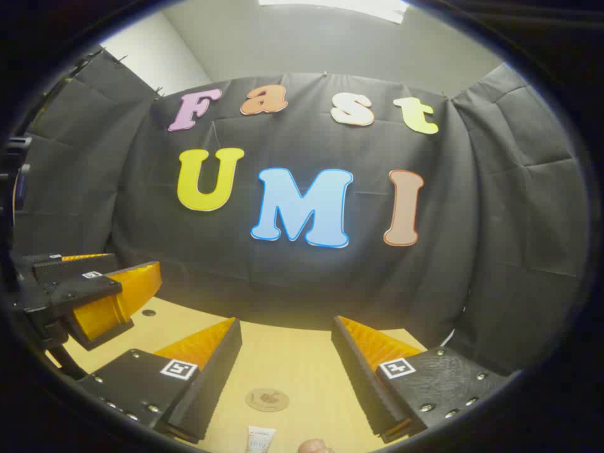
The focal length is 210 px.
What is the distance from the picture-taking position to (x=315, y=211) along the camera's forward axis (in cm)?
47.2

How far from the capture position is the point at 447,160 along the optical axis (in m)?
0.43

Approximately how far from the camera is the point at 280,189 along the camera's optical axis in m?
0.48

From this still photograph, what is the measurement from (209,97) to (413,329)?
106.8cm

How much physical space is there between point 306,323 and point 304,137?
55.6cm

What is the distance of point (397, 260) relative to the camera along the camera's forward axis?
470mm

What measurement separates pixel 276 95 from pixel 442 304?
0.85 meters

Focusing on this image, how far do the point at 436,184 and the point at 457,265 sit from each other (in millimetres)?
272

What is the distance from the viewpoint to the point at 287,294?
1.620ft

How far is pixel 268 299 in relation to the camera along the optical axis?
49.8 centimetres

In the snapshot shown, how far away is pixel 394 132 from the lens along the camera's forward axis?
0.45m

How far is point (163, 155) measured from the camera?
1.625ft

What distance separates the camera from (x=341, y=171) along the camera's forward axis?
1.513 ft

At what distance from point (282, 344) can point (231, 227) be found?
35.2 centimetres

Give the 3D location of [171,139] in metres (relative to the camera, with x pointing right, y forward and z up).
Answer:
(-0.410, 0.489, 0.320)

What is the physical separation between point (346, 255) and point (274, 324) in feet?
0.97

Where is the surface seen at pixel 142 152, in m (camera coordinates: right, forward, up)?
(-0.558, 0.502, 0.307)

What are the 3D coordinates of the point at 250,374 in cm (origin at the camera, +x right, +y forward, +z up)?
(-8.9, 26.7, -30.9)
